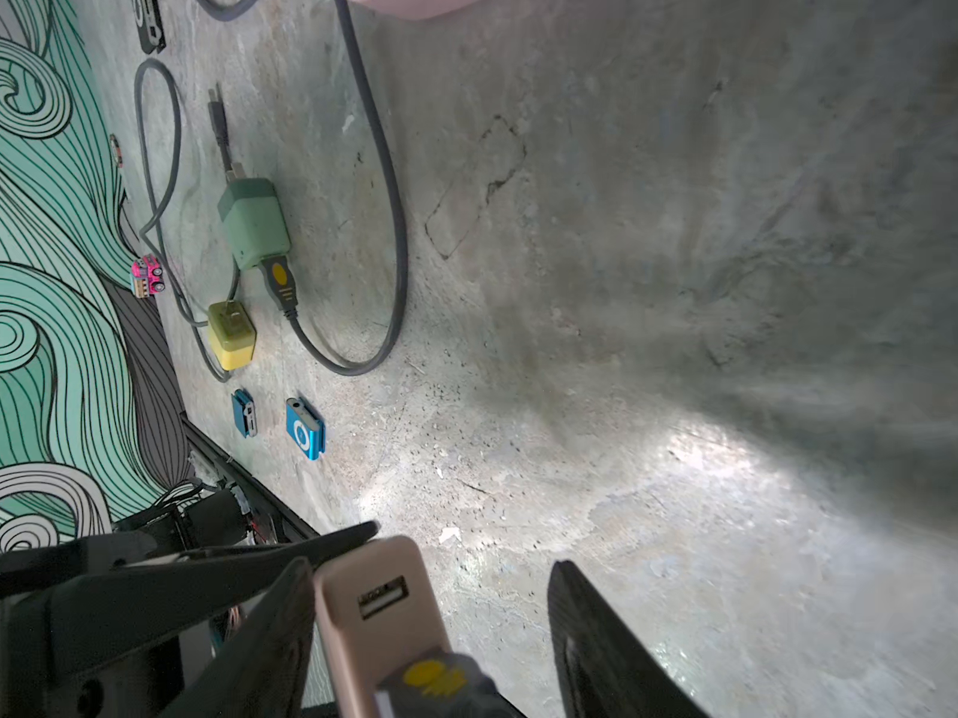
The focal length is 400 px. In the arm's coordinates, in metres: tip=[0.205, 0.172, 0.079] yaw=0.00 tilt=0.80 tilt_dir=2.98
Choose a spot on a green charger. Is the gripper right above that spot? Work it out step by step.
Green charger: at (253, 224)
Where the gripper would land: (584, 447)
Offset right in the picture: about -0.212 m
Offset up in the picture: about 0.065 m
Picture right, in the arm's axes = (cos(yaw), sin(yaw)) = (cos(0.00), sin(0.00)) = (1.000, 0.000)
Picture up, in the arm's axes = (-sin(yaw), cos(yaw)) = (0.000, 1.000)
Move = offset right * picture right + offset up * picture up = -0.212 * (1.000, 0.000) + 0.065 * (0.000, 1.000) = (-0.212, 0.065) m
New position = tip + move = (0.205, 0.172) + (-0.212, 0.065) = (-0.007, 0.237) m
Distance to move = sqrt((-0.212)^2 + 0.065^2) = 0.222 m
Lined up (within 0.02 m)? 0.222 >= 0.02, so no
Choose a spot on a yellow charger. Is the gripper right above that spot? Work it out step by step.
Yellow charger: at (230, 335)
Where the gripper would land: (584, 447)
Offset right in the picture: about -0.299 m
Offset up in the picture: about -0.024 m, ignoring height (the point only appears above the landing spot because of the viewpoint)
Picture right, in the arm's axes = (cos(yaw), sin(yaw)) = (cos(0.00), sin(0.00)) = (1.000, 0.000)
Picture up, in the arm's axes = (-sin(yaw), cos(yaw)) = (0.000, 1.000)
Move = offset right * picture right + offset up * picture up = -0.299 * (1.000, 0.000) + (-0.024) * (0.000, 1.000) = (-0.299, -0.024) m
New position = tip + move = (0.205, 0.172) + (-0.299, -0.024) = (-0.094, 0.148) m
Distance to move = sqrt((-0.299)^2 + (-0.024)^2) = 0.300 m
Lined up (within 0.02 m)? 0.300 >= 0.02, so no
